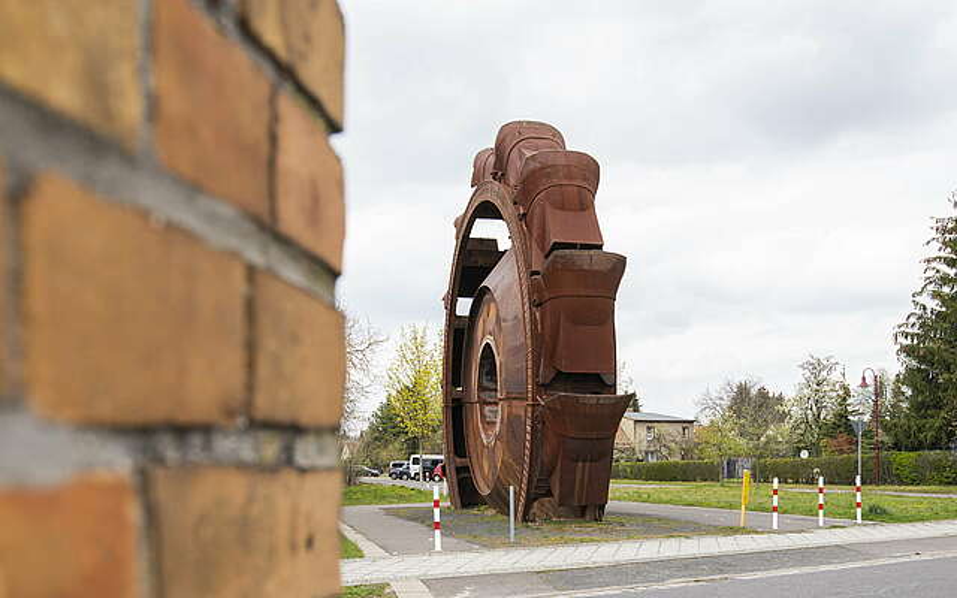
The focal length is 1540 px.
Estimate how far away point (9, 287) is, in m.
0.553
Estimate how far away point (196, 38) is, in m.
0.565
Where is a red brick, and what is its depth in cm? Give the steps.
Pixel: (129, 316)
Endpoints: (27, 199), (228, 420)
Size in the image = sqrt((228 - 27)^2 + (420 - 199)^2) = 299 px
Actual size ≈ 10.8 cm
Distance = focal length * actual size / size in the image = 1540 * 10.8 / 299 = 55.6 cm
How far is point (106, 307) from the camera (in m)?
0.557
